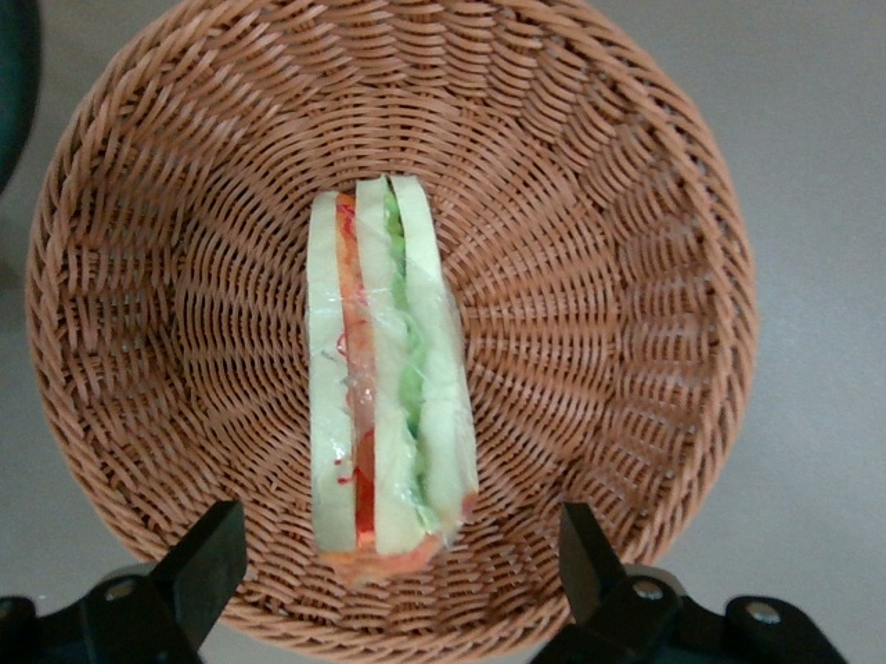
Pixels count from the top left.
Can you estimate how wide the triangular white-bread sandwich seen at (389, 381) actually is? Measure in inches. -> roughly 2.0 in
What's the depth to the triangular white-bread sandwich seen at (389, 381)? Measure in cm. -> roughly 16.7 cm
